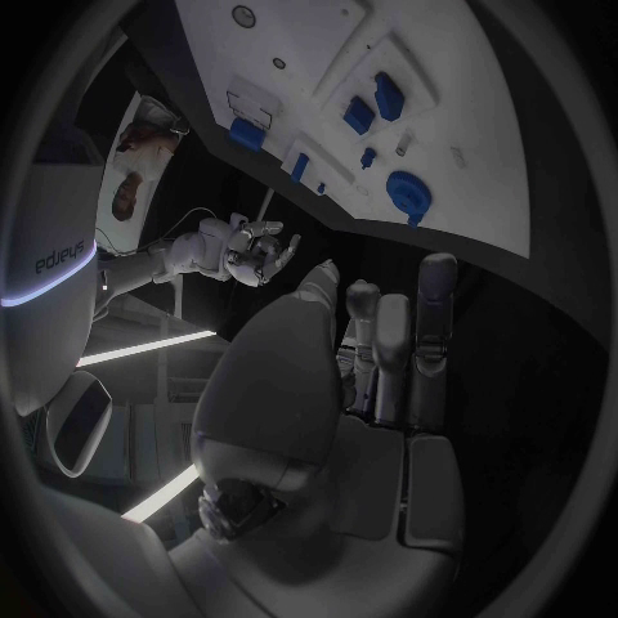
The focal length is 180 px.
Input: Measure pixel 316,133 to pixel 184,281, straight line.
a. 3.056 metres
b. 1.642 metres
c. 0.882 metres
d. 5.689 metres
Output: b
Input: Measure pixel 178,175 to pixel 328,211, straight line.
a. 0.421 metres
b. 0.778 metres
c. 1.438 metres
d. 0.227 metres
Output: c
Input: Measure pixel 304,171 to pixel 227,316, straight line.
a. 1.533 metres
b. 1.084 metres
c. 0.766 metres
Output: a
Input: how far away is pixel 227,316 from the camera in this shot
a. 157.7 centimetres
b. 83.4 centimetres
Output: a
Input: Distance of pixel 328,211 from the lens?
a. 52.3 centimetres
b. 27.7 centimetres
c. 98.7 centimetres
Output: a
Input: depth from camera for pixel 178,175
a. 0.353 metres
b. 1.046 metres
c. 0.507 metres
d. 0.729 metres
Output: b
